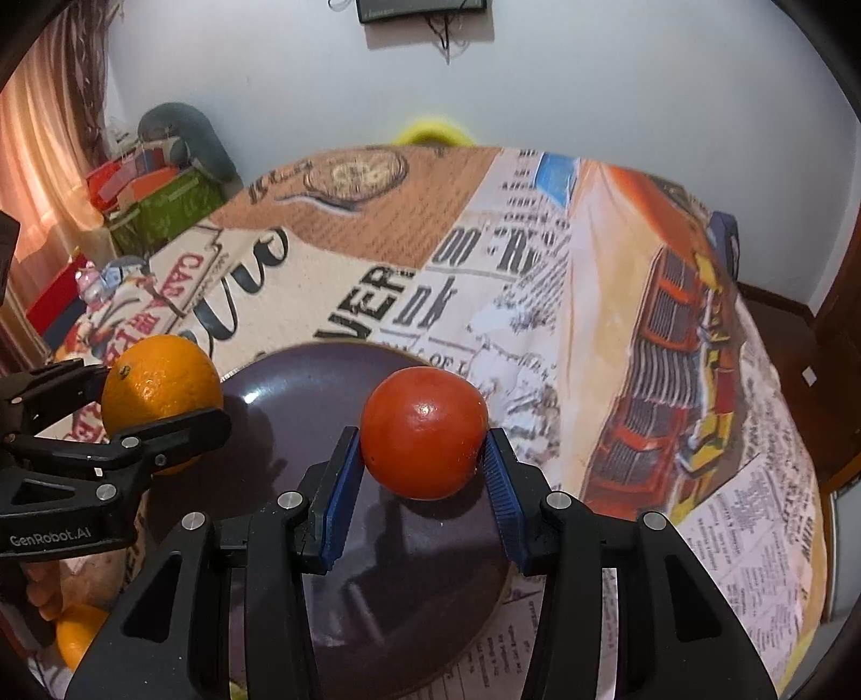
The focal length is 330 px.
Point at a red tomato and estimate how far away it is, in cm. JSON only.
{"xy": [423, 428], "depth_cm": 9.9}
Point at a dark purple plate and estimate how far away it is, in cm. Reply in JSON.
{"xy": [417, 582], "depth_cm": 11.7}
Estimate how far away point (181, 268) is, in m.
0.304
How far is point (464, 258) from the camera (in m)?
0.265
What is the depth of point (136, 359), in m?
0.109
